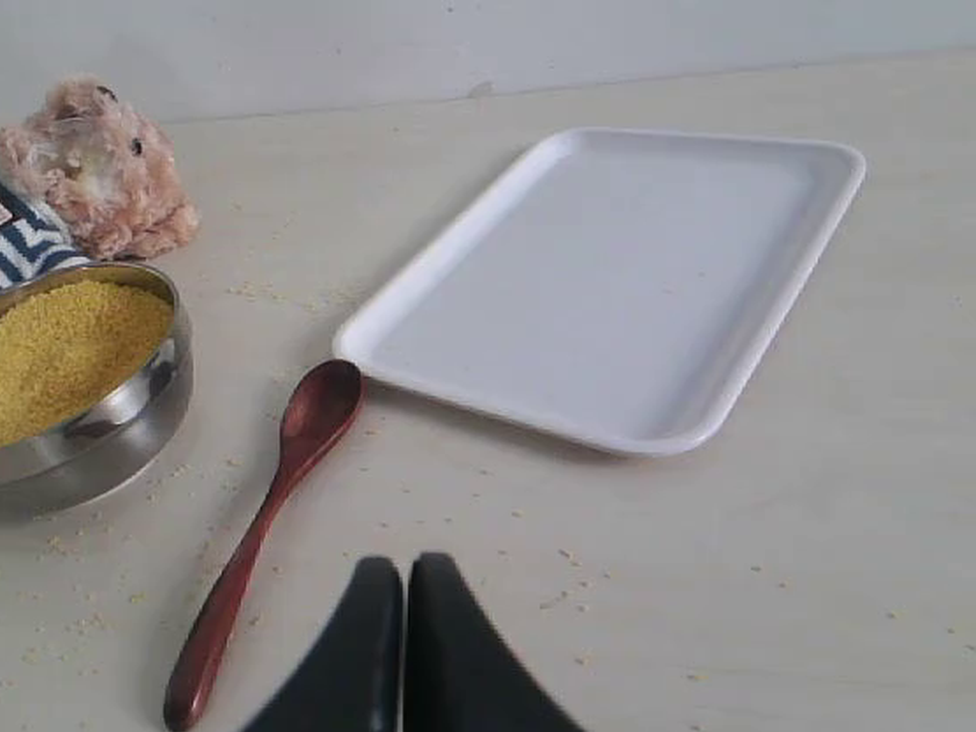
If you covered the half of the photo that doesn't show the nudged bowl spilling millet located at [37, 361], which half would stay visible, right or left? left
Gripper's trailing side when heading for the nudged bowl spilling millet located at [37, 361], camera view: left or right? right
